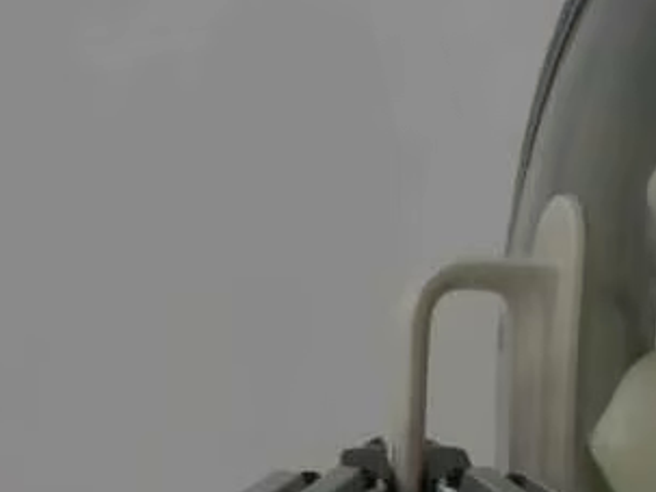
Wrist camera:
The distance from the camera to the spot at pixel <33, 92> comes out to 0.56 metres.
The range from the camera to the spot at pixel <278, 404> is 0.51 metres.
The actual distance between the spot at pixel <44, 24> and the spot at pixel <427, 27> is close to 0.30 metres.
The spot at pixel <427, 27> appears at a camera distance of 0.58 metres.
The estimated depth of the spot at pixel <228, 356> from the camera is 0.52 metres.
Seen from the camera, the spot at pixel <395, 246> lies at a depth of 0.54 metres.
